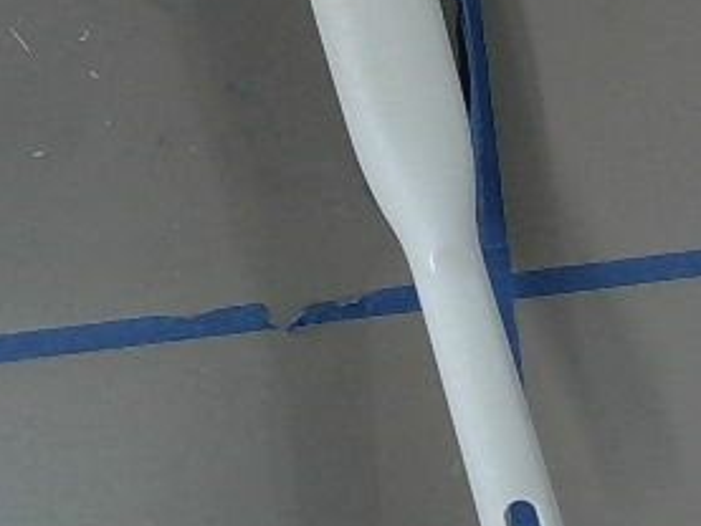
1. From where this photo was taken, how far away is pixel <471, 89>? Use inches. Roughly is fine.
16 inches
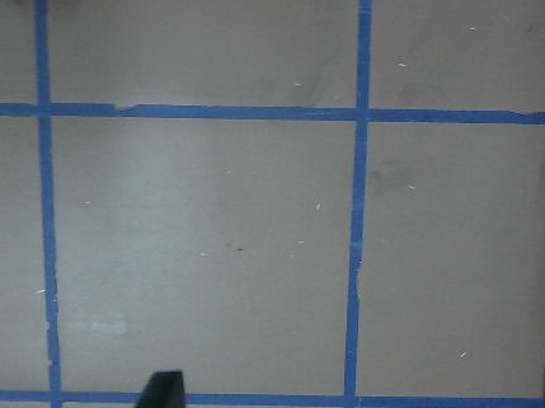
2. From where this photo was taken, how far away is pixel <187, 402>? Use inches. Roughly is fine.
20 inches
